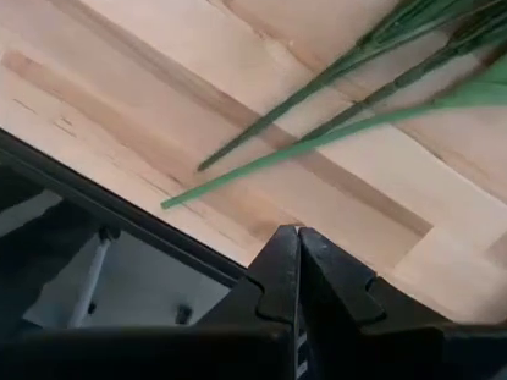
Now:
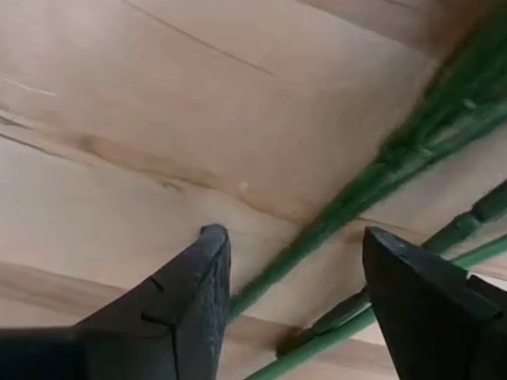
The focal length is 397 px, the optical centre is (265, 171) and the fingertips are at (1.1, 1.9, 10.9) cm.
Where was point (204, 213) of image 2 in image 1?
[270, 53]
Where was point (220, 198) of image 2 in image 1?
[279, 46]
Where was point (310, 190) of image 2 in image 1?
[323, 50]
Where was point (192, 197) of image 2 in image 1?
[266, 43]
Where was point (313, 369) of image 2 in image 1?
[291, 167]
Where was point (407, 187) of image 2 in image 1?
[369, 66]
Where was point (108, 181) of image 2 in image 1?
[230, 23]
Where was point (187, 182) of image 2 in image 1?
[266, 33]
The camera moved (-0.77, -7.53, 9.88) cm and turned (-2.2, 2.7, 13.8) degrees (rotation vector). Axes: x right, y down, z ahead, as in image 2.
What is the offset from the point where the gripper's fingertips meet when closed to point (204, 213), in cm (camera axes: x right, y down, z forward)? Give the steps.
Match in image 1: (270, 53)
Lens distortion: small
With the camera's turn undone = (270, 53) rotated by (2.2, -2.7, -13.8) degrees = (221, 41)
Disparity in y = 41 - 213 = -172 px
Pixels from centre = 41 - 171 = -130 px
Depth = (focal length * move down - pixels from centre * move ahead) / disparity = (397 * (-7.53) - (-130) * 9.88) / (-172) = (-2989.41 - (-1284.4)) / (-172) = -1705.01 / (-172) = 9.9 cm
Right of the camera = (x - centre x) * depth / focal length = (204 - 265) * 9.9 / 397 = -1.5 cm
Down from the camera = (y - centre y) * depth / focal length = (213 - 171) * 9.9 / 397 = 1.0 cm
Offset = (right, down, depth) - fingertips = (-1.5, 1.0, 9.9) - (1.1, 1.9, 10.9) = (-2.6, -0.9, -1.0) cm
Would the fingertips close on that exact spot? maybe
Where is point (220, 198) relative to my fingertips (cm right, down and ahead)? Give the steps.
Match in image 1: (279, 46)
Lens distortion: small
With the camera's turn undone = (279, 46) rotated by (2.2, -2.7, -13.8) degrees = (228, 32)
Disparity in y = 32 - 198 = -166 px
Pixels from centre = 32 - 171 = -139 px
Depth = (focal length * move down - pixels from centre * move ahead) / disparity = (397 * (-7.53) - (-139) * 9.88) / (-166) = (-2989.41 - (-1373.32)) / (-166) = -1616.09 / (-166) = 9.7 cm
Right of the camera = (x - centre x) * depth / focal length = (220 - 265) * 9.7 / 397 = -1.1 cm
Down from the camera = (y - centre y) * depth / focal length = (198 - 171) * 9.7 / 397 = 0.7 cm
Offset = (right, down, depth) - fingertips = (-1.1, 0.7, 9.7) - (1.1, 1.9, 10.9) = (-2.2, -1.2, -1.2) cm
Would the fingertips close on that exact spot? maybe
